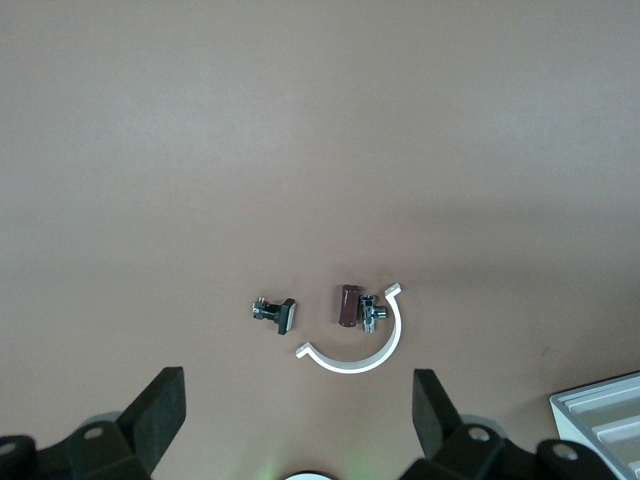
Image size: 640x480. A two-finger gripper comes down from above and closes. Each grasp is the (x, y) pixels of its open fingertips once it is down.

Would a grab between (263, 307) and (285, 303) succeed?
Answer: No

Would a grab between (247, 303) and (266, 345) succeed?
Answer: No

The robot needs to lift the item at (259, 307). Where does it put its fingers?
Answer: [[276, 290], [278, 339]]

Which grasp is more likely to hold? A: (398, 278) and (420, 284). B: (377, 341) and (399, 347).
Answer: B

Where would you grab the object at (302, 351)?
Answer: [[370, 341], [371, 377]]

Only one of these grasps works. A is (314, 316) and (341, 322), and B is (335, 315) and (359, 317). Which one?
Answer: B

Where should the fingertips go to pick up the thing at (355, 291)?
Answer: [[335, 301], [363, 304]]

